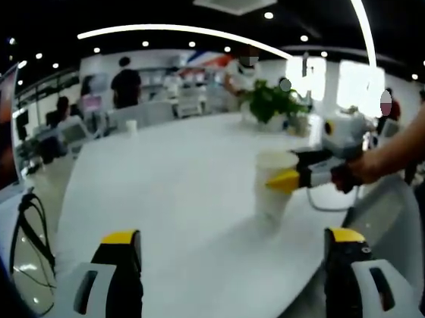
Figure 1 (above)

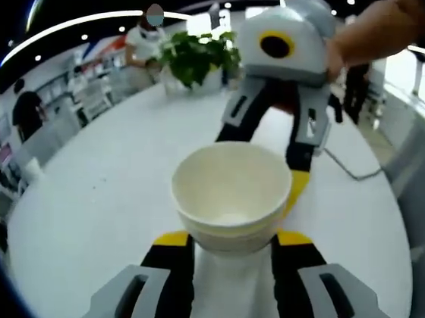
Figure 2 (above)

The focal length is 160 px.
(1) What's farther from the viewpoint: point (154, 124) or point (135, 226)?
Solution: point (154, 124)
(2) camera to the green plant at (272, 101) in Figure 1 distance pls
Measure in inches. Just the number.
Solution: 33.2
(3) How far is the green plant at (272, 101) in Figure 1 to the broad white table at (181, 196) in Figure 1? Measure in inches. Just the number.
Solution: 29.1
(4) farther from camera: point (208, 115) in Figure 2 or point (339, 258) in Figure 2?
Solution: point (208, 115) in Figure 2
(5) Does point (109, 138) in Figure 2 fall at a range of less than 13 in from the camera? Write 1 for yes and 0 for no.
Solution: 0
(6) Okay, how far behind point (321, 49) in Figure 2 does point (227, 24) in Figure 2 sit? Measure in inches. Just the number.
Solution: 162.6
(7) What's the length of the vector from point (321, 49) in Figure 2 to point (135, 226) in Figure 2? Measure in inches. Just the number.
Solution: 13.5
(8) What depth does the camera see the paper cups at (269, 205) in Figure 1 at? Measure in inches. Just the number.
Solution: 10.3
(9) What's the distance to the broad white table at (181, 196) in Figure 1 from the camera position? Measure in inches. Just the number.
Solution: 16.5
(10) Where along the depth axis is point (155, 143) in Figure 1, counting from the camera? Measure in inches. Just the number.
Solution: 31.9
